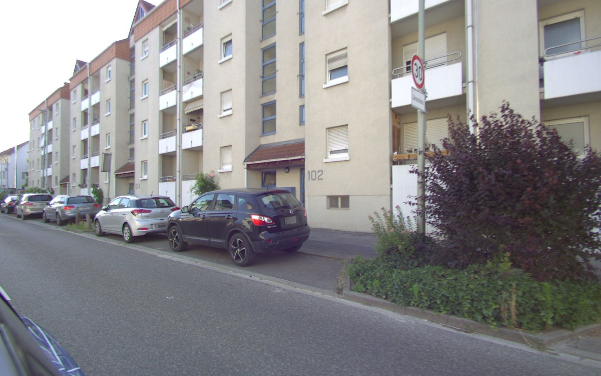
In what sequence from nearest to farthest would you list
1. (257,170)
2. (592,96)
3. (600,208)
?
(600,208) < (592,96) < (257,170)

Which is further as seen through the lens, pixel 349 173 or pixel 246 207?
pixel 349 173

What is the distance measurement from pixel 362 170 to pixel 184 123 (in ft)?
40.9

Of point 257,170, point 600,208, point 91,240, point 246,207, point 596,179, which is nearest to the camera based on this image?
point 596,179

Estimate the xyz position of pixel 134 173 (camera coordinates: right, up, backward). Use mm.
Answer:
(-11649, 963, -22510)

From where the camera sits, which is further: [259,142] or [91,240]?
[259,142]

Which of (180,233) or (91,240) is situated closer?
(180,233)

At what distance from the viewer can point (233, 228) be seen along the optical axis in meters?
6.57

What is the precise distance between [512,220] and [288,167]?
10.9 metres

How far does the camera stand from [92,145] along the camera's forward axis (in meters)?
28.8

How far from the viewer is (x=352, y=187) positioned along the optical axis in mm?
10955

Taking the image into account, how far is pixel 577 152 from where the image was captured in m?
3.91

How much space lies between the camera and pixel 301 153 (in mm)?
12629

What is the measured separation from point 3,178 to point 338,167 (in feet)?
266

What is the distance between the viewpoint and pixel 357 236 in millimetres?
10084

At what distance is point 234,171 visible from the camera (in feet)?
49.9

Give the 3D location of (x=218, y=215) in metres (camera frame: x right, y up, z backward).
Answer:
(-1.66, -0.60, -6.74)

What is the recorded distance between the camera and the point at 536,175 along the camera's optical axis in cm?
405

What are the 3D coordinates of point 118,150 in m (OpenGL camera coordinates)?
(-14.32, 2.88, -25.19)

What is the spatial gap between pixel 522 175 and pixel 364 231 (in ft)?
22.4

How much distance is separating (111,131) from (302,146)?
784 inches

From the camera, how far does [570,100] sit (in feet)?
26.3

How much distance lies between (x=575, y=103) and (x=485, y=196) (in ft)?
19.9
